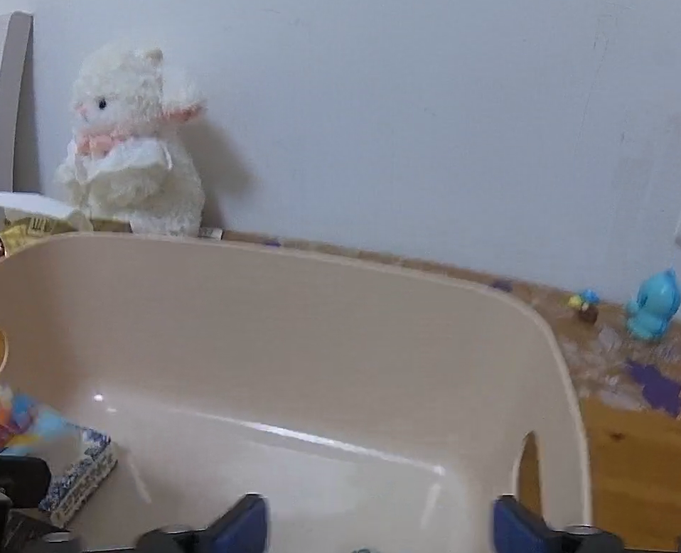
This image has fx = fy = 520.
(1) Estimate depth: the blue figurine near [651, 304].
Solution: 45.1 centimetres from the camera.
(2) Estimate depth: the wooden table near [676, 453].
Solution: 31.7 centimetres from the camera.
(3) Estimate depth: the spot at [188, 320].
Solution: 30.2 centimetres from the camera.
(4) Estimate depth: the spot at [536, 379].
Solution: 22.0 centimetres from the camera.
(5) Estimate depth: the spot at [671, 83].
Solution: 43.0 centimetres from the camera.
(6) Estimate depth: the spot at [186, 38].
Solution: 53.0 centimetres from the camera.
